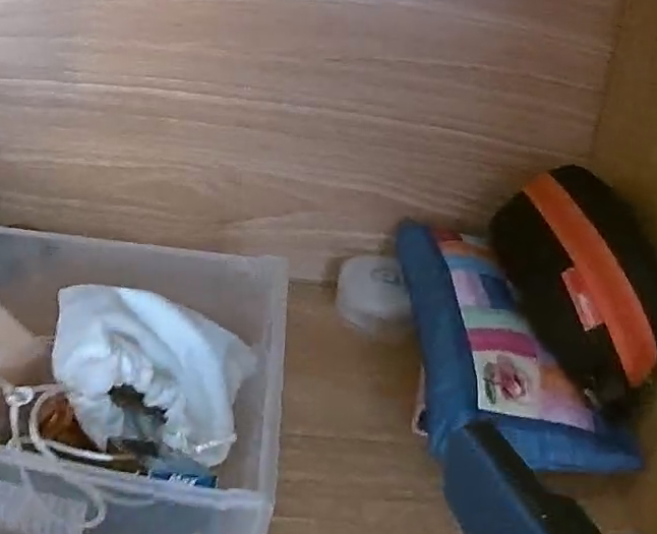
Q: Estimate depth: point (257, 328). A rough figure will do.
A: 34 centimeters
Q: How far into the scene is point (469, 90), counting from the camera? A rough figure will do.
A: 40 centimeters
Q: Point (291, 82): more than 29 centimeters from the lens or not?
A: Yes
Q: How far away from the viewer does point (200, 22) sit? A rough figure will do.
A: 37 centimeters
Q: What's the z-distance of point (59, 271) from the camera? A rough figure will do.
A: 32 centimeters
